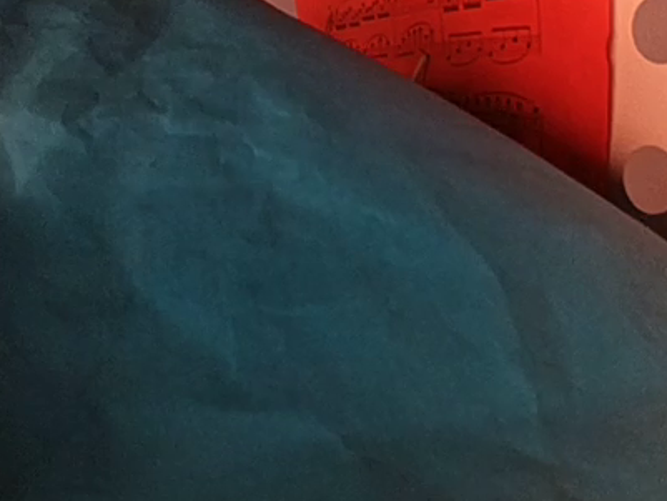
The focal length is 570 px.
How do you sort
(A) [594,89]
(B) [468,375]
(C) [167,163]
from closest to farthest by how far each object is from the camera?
(B) [468,375] → (C) [167,163] → (A) [594,89]

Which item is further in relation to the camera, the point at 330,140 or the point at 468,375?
the point at 330,140

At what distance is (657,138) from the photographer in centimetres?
13.3

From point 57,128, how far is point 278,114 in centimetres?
4.5

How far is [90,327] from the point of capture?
3.05 inches

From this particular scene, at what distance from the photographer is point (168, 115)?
0.107 metres

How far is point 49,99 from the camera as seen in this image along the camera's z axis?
107 mm

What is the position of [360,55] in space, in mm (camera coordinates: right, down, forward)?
(6, -51, 142)

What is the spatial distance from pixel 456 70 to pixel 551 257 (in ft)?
0.435

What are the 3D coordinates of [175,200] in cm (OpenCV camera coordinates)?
(-2.7, -0.8, 9.4)

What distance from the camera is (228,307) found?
0.269 feet

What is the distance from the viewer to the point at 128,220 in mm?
90

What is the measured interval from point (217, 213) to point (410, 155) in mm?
37

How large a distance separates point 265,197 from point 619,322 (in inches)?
2.47

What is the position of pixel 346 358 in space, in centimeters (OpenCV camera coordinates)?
(0.2, 1.5, 7.8)

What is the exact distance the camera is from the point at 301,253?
0.292ft

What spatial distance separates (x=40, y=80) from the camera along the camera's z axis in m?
0.111

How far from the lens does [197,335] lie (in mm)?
78

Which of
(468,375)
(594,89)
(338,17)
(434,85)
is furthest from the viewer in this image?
(338,17)

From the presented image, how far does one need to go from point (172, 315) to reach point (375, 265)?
0.105 ft

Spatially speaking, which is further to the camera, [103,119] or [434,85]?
[434,85]

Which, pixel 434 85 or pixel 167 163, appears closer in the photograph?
pixel 167 163

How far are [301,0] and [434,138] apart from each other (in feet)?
0.734
